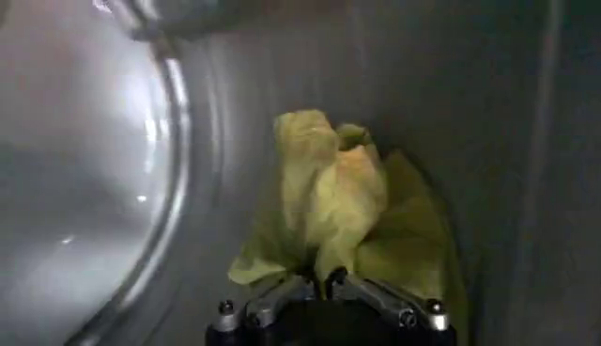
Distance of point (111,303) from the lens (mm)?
461 mm
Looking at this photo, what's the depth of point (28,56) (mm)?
375 mm
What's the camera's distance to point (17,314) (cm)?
40 cm
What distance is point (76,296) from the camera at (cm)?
44 cm
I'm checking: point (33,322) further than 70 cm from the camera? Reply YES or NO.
NO
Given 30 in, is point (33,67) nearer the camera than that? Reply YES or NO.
YES
